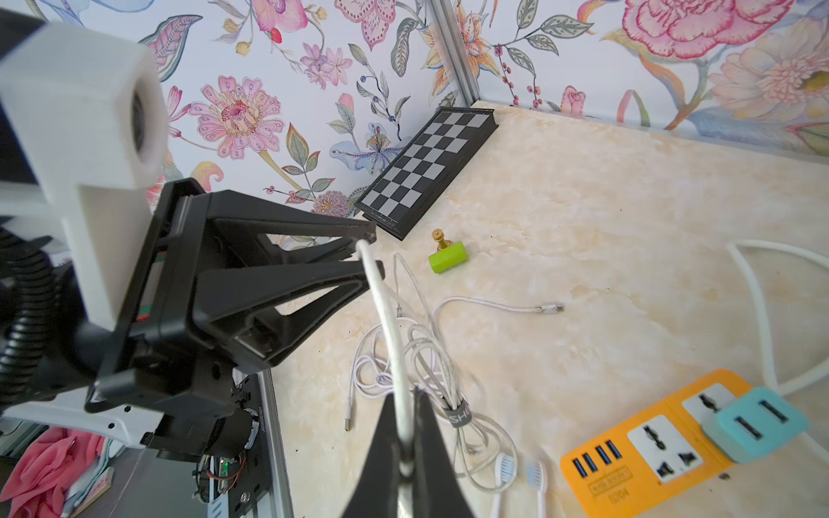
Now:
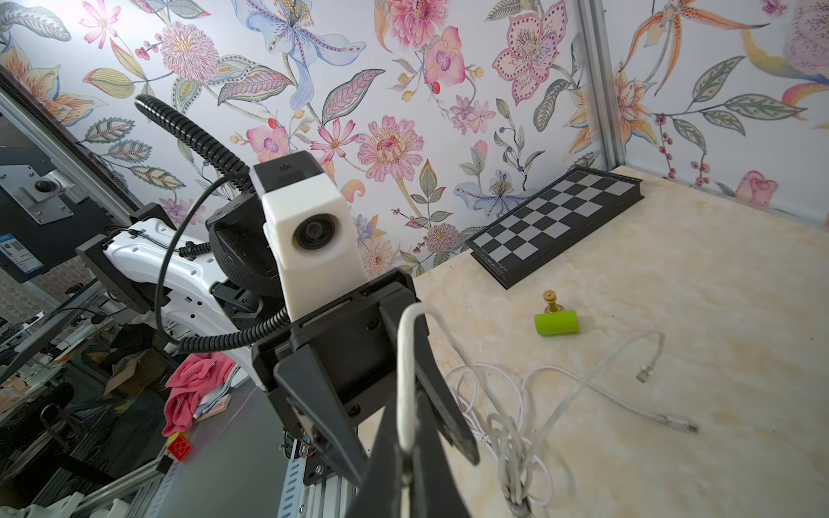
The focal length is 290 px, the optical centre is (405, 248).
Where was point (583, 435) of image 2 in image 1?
[485, 347]
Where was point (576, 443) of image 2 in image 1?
[481, 357]
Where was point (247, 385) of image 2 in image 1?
[132, 449]
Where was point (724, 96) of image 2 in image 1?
[539, 20]
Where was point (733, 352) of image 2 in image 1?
[576, 237]
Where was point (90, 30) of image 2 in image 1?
out of view
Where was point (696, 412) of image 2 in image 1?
[560, 294]
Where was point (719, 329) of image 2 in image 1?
[565, 222]
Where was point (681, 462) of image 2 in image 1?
[556, 338]
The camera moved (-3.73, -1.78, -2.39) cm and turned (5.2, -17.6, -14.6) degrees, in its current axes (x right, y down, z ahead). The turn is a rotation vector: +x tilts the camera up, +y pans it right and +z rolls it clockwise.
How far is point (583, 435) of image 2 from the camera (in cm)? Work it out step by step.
Match in image 1: (485, 347)
Lens distortion: small, but non-square pixels can throw off triangulation
Depth by eye ~ 33.7 cm
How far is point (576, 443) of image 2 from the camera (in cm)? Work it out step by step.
Match in image 1: (481, 357)
Lens distortion: small, but non-square pixels can throw off triangulation
Depth by eye ~ 33.4 cm
